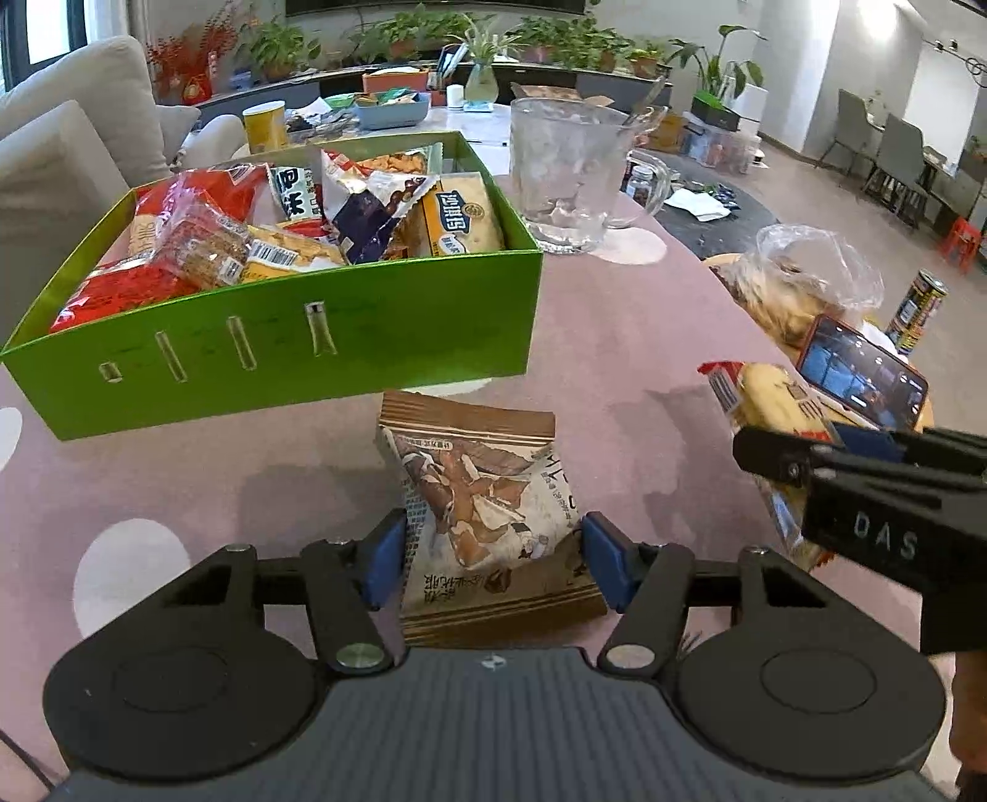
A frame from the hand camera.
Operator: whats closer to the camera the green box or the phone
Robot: the green box
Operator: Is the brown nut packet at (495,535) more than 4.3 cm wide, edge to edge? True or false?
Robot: true
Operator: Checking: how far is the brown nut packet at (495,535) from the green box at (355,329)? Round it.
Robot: 11 cm
